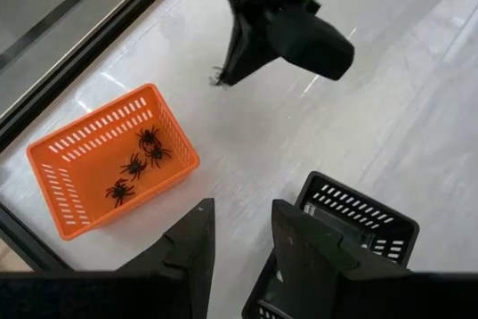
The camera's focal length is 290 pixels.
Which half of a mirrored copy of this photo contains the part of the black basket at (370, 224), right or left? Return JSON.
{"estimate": "left"}
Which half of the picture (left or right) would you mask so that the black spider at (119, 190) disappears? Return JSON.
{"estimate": "left"}
